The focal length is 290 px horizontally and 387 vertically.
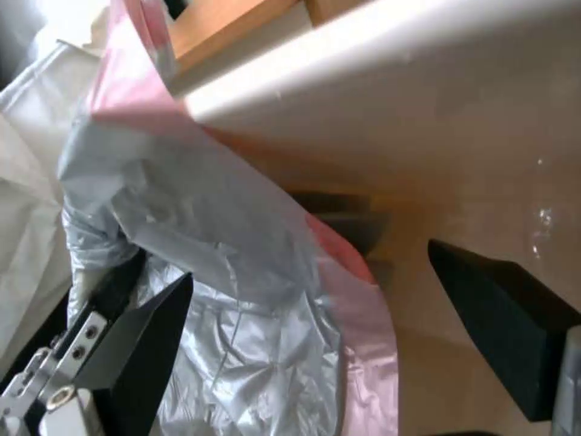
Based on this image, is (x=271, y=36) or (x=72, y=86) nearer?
(x=271, y=36)

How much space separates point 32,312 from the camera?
1.409ft

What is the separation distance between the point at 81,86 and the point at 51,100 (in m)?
0.050

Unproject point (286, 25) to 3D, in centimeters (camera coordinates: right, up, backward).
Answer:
(-0.4, 13.2, -26.3)

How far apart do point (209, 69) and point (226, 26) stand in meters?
0.059

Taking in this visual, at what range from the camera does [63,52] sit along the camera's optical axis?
500mm

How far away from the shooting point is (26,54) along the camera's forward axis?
542 mm

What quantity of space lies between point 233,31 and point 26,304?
0.415 metres

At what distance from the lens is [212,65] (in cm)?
31.3

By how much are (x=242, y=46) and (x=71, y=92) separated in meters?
0.395

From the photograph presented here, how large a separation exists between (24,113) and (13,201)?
0.134 m

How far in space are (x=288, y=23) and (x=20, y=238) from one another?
42.5cm

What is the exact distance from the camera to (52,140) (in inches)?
18.54

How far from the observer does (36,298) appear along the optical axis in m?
0.430

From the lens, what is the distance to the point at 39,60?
484 mm

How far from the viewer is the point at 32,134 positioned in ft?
1.489

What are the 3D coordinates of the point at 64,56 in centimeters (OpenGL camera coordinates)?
(-39.0, 21.3, -50.0)

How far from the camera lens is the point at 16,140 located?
392 millimetres

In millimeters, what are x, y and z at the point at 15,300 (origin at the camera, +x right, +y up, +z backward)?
(-381, -82, -403)
